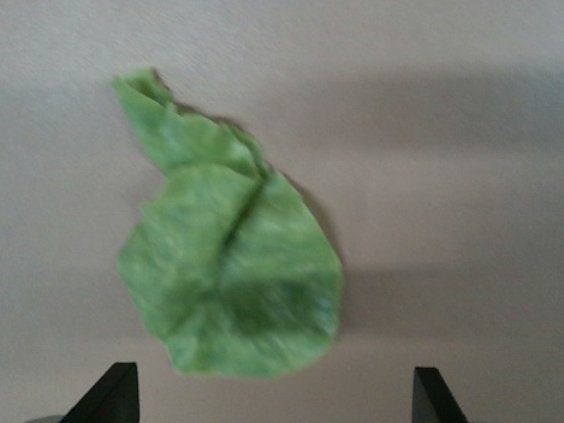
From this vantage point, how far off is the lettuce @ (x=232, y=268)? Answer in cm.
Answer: 21.5 cm
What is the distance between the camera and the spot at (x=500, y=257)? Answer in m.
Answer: 0.206 m
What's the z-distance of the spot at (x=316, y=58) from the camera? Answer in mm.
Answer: 191 mm
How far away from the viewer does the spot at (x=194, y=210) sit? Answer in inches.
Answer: 7.5 in
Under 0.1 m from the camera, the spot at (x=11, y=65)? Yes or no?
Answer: No
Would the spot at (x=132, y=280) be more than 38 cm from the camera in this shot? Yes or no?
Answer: No
